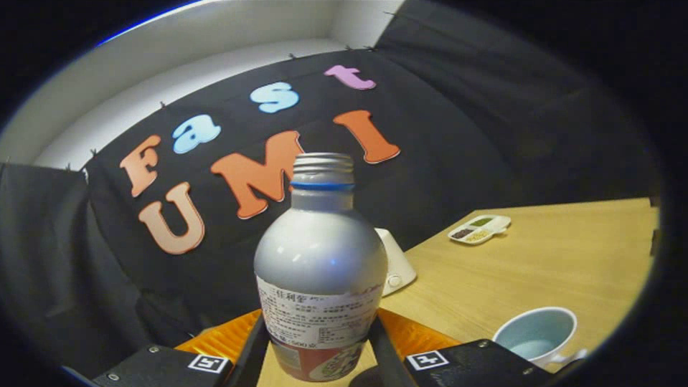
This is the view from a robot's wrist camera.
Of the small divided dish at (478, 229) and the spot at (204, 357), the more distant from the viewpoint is the small divided dish at (478, 229).
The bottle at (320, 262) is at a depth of nine centimetres.
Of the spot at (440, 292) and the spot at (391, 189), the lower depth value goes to the spot at (440, 292).
